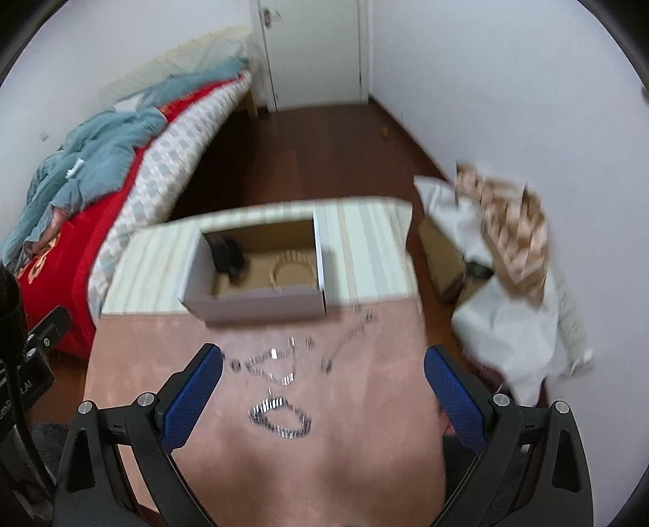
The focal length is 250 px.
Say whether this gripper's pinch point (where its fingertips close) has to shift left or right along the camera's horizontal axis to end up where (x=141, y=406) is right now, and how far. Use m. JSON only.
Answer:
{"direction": "left", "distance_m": 0.059}

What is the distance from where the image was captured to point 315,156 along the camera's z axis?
53.16 inches

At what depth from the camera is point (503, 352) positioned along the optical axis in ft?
1.651

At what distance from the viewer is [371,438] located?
238 millimetres

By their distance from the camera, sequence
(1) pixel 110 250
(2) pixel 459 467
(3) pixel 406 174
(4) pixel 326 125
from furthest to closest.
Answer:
(4) pixel 326 125 → (3) pixel 406 174 → (1) pixel 110 250 → (2) pixel 459 467

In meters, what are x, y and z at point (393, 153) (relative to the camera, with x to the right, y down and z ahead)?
(0.433, -0.747, 1.349)

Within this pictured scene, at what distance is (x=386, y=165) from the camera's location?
4.157 feet

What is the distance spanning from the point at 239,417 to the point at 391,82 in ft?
6.533

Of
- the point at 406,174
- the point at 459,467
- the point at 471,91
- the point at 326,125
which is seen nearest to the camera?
the point at 459,467

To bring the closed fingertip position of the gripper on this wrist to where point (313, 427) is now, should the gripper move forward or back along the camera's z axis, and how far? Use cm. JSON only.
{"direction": "forward", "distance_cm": 12.0}

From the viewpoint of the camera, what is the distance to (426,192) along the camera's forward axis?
83.8 cm

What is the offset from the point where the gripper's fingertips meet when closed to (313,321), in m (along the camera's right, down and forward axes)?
(-0.013, 0.023, 0.196)

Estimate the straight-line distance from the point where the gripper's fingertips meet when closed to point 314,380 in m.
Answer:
0.177

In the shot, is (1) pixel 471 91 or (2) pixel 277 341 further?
(1) pixel 471 91

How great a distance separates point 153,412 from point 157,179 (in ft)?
2.359

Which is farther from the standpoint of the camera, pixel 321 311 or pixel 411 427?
pixel 321 311

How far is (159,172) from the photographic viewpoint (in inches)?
22.60

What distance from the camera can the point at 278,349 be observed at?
1.003 feet

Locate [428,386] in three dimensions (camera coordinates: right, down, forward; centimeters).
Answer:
(13.0, 13.6, 26.5)

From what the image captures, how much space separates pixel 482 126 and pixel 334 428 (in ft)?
3.386

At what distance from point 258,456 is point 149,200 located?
621 mm

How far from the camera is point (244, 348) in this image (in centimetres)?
30.8

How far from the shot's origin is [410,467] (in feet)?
0.695

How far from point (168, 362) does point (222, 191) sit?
3.777 feet

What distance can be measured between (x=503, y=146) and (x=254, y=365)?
3.101 ft

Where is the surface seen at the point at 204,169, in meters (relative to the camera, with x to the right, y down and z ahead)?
(-0.766, -0.692, 1.389)
